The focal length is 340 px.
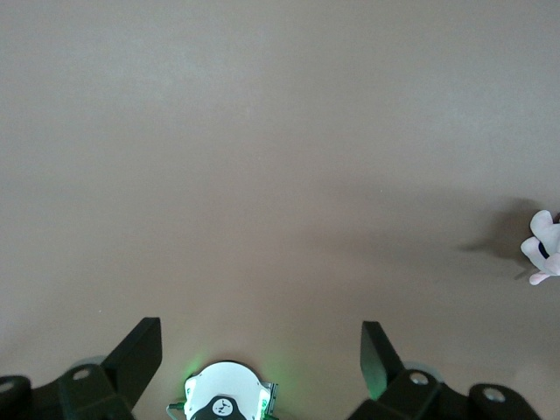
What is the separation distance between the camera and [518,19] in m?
0.527

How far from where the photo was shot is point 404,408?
0.304 feet

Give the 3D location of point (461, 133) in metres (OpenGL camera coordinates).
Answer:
(0.305, 0.137, -0.574)

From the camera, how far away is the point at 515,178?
0.591 metres

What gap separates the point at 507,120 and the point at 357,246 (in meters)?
0.331

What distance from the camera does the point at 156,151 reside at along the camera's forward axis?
23.43 inches

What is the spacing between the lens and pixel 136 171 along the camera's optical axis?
60.5cm

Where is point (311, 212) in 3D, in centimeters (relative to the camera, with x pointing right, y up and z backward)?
(5.2, 0.3, -61.7)

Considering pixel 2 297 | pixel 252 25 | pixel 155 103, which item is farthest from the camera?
pixel 2 297

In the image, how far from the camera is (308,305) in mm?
666

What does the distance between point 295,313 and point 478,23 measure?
59.0cm

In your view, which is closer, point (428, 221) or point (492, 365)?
point (428, 221)

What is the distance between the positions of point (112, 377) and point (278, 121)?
1.679 feet

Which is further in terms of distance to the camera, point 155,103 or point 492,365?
point 492,365

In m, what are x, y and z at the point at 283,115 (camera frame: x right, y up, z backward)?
(0.002, 0.166, -0.574)

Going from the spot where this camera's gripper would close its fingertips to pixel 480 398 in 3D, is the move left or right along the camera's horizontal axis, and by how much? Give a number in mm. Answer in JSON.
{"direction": "right", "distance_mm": 67}

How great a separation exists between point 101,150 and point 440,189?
606 millimetres

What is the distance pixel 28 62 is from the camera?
1.843ft

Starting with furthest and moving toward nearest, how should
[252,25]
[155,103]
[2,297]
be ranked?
[2,297]
[155,103]
[252,25]

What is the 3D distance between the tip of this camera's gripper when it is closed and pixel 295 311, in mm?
524

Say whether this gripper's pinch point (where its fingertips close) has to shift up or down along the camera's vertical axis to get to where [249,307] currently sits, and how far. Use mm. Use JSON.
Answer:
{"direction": "down", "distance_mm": 123}

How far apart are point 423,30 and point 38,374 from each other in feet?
3.290

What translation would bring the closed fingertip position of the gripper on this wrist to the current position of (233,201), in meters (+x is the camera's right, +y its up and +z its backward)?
(-0.079, 0.084, -0.451)

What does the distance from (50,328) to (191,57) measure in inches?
24.06

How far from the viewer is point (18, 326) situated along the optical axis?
0.696 meters

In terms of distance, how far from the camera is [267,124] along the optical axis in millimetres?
579
